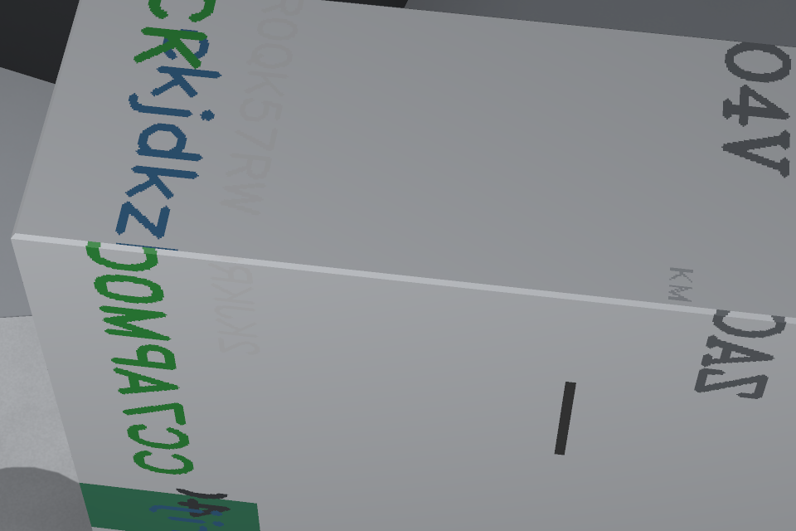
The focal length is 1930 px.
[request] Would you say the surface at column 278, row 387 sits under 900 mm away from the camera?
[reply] Yes.
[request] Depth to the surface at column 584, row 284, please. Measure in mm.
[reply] Approx. 358 mm.
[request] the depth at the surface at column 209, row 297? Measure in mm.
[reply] Approx. 372 mm.
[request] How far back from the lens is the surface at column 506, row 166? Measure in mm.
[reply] Approx. 373 mm.
